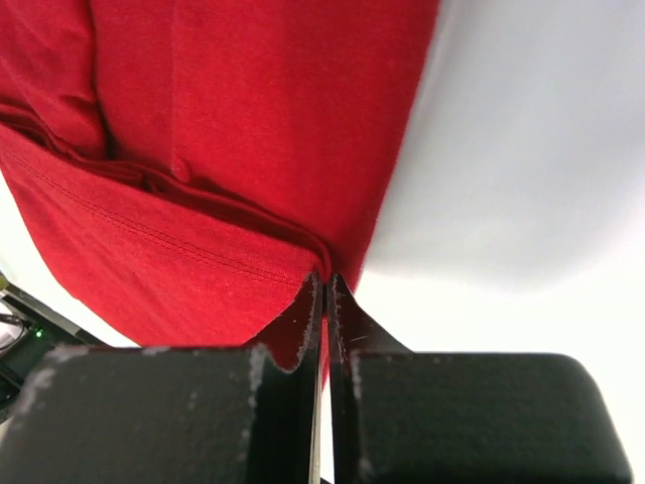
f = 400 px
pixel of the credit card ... Credit card not found.
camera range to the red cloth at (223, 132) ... 17 centimeters.
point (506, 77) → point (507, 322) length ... 9 centimeters.
